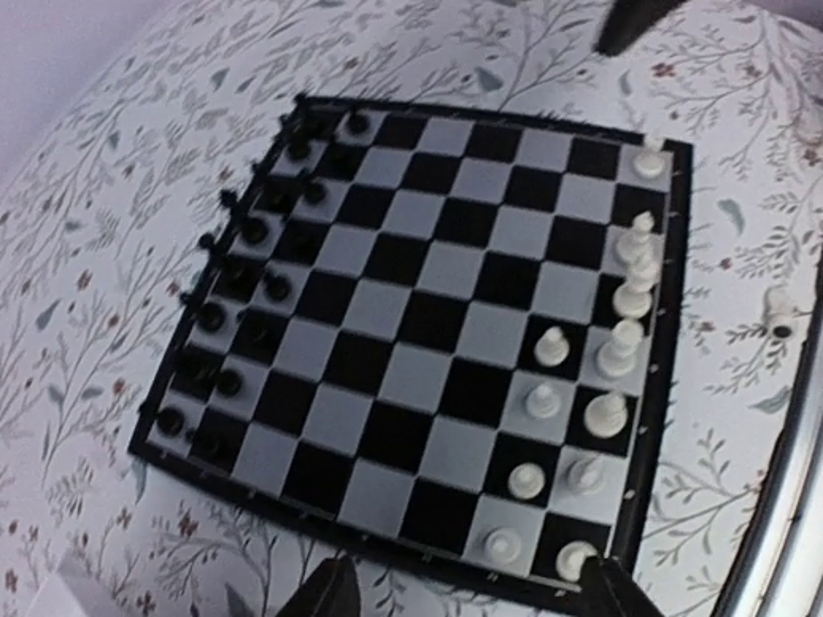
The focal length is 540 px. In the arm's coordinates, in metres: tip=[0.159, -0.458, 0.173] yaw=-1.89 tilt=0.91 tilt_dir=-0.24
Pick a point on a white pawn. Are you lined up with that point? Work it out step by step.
White pawn: pixel (618, 355)
Going straight down, the gripper lands at: (502, 570)
Gap right in the picture: about 0.058 m
Gap up in the picture: about 0.098 m
Picture right, in the arm's axes = (cos(yaw), sin(yaw)) = (cos(-1.89), sin(-1.89)) = (-0.314, -0.949)
Picture up, in the arm's axes = (-sin(yaw), cos(yaw)) = (0.949, -0.314)
Move = gap right * picture right + gap up * picture up = 0.058 * (-0.314, -0.949) + 0.098 * (0.949, -0.314) = (0.075, -0.086) m
New position = tip + move = (0.159, -0.458) + (0.075, -0.086) = (0.234, -0.544) m
Length of the move = sqrt(0.075^2 + (-0.086)^2) = 0.114 m
Lined up (within 0.02 m)? 0.114 >= 0.02, so no
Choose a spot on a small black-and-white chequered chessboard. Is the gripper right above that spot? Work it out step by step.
Small black-and-white chequered chessboard: pixel (374, 431)
Going straight down, the gripper lands at: (502, 570)
Gap right in the picture: about -0.062 m
Gap up in the picture: about 0.067 m
Picture right, in the arm's axes = (cos(yaw), sin(yaw)) = (cos(-1.89), sin(-1.89)) = (-0.314, -0.949)
Picture up, in the arm's axes = (-sin(yaw), cos(yaw)) = (0.949, -0.314)
Move = gap right * picture right + gap up * picture up = -0.062 * (-0.314, -0.949) + 0.067 * (0.949, -0.314) = (0.083, 0.038) m
New position = tip + move = (0.159, -0.458) + (0.083, 0.038) = (0.242, -0.420) m
Length of the move = sqrt(0.083^2 + 0.038^2) = 0.091 m
Lined up (within 0.02 m)? 0.091 >= 0.02, so no
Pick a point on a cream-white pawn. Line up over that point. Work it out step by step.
Cream-white pawn: pixel (650, 164)
Going straight down, the gripper lands at: (502, 570)
Gap right in the picture: about 0.095 m
Gap up in the picture: about 0.217 m
Picture right, in the arm's axes = (cos(yaw), sin(yaw)) = (cos(-1.89), sin(-1.89)) = (-0.314, -0.949)
Picture up, in the arm's axes = (-sin(yaw), cos(yaw)) = (0.949, -0.314)
Move = gap right * picture right + gap up * picture up = 0.095 * (-0.314, -0.949) + 0.217 * (0.949, -0.314) = (0.176, -0.158) m
New position = tip + move = (0.159, -0.458) + (0.176, -0.158) = (0.335, -0.616) m
Length of the move = sqrt(0.176^2 + (-0.158)^2) = 0.237 m
Lined up already (within 0.02 m)? 0.237 >= 0.02, so no
